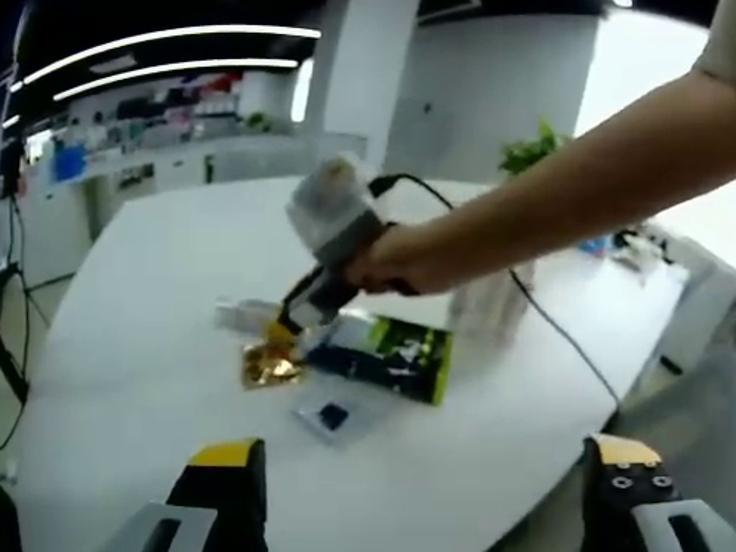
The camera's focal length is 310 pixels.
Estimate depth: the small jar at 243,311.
342 millimetres, roughly.
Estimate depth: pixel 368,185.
248 millimetres, roughly.
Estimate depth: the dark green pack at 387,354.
328 millimetres, roughly.
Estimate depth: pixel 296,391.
276 millimetres, roughly.
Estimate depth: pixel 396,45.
2332 millimetres, roughly.
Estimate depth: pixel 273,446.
220 millimetres, roughly.
